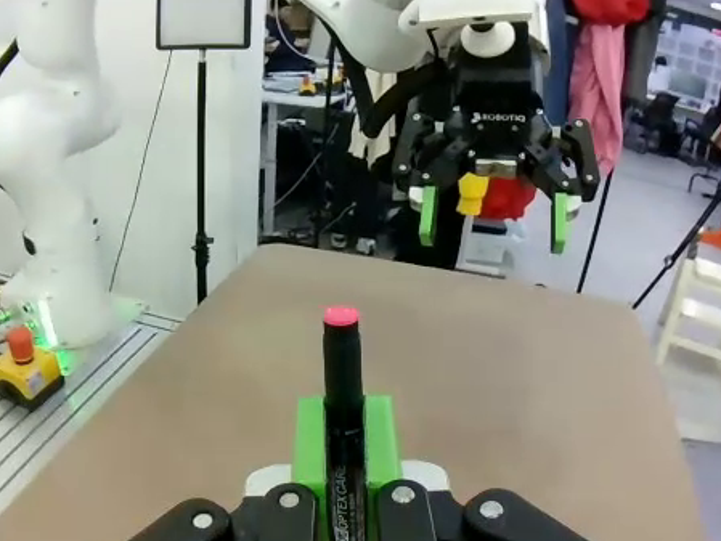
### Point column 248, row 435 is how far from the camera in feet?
1.7 feet or so.

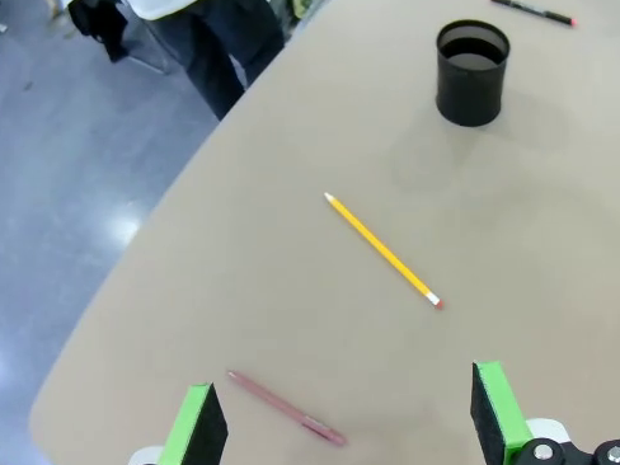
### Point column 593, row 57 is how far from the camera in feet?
1.7 feet or so.

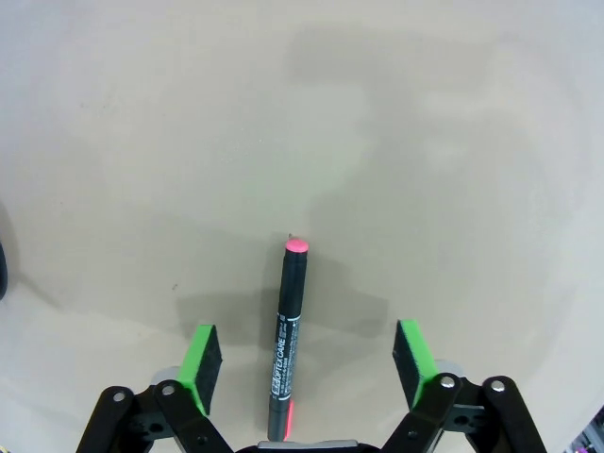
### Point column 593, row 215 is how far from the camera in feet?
0.4 feet or so.

